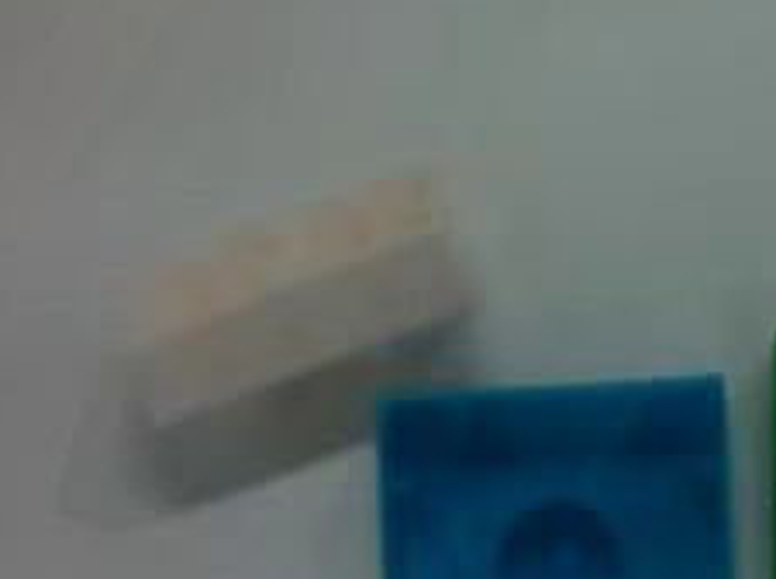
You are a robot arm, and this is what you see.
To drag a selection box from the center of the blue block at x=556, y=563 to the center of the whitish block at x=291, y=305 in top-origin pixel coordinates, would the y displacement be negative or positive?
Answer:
negative
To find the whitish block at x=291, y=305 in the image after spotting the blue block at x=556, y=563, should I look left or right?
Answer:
left
